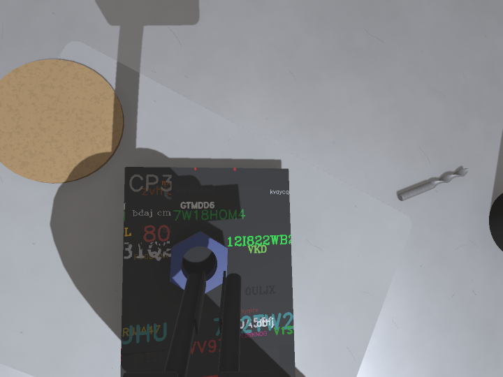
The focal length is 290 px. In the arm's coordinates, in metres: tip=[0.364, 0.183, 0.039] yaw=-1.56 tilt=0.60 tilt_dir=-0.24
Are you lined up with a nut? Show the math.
Nut: pixel (194, 241)
Going straight down, the gripper lands at: (208, 258)
Gap right in the picture ≈ -0.011 m
Gap up in the picture ≈ 0.014 m
Picture right, in the arm's axes = (cos(yaw), sin(yaw)) = (cos(-1.56), sin(-1.56)) = (0.011, -1.000)
Picture up, in the arm's axes = (-sin(yaw), cos(yaw)) = (1.000, 0.011)
Move = gap right × picture right + gap up × picture up = -0.011 × (0.011, -1.000) + 0.014 × (1.000, 0.011) = (0.014, 0.011) m
New position = tip + move = (0.364, 0.183) + (0.014, 0.011) = (0.378, 0.194) m
Length of the move = √(0.014² + 0.011²) = 0.018 m
Lined up (within 0.02 m)? 0.018 < 0.02, so yes
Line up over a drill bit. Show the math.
Drill bit: pixel (430, 185)
Going straight down, the gripper lands at: (208, 258)
Gap right in the picture ≈ 0.208 m
Gap up in the picture ≈ 0.062 m
Picture right, in the arm's axes = (cos(yaw), sin(yaw)) = (cos(-1.56), sin(-1.56)) = (0.011, -1.000)
Picture up, in the arm's axes = (-sin(yaw), cos(yaw)) = (1.000, 0.011)
Move = gap right × picture right + gap up × picture up = 0.208 × (0.011, -1.000) + 0.062 × (1.000, 0.011) = (0.064, -0.207) m
New position = tip + move = (0.364, 0.183) + (0.064, -0.207) = (0.428, -0.024) m
Length of the move = √(0.064² + (-0.207)²) = 0.217 m
Lined up already (within 0.02 m)? 0.217 ≥ 0.02, so no
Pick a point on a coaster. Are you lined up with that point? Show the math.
Coaster: pixel (57, 121)
Going straight down, the gripper lands at: (208, 258)
Gap right in the picture ≈ -0.118 m
Gap up in the picture ≈ 0.104 m
Picture right, in the arm's axes = (cos(yaw), sin(yaw)) = (cos(-1.56), sin(-1.56)) = (0.011, -1.000)
Picture up, in the arm's axes = (-sin(yaw), cos(yaw)) = (1.000, 0.011)
Move = gap right × picture right + gap up × picture up = -0.118 × (0.011, -1.000) + 0.104 × (1.000, 0.011) = (0.103, 0.119) m
New position = tip + move = (0.364, 0.183) + (0.103, 0.119) = (0.467, 0.302) m
Length of the move = √(0.103² + 0.119²) = 0.157 m
Lined up (within 0.02 m)? 0.157 ≥ 0.02, so no
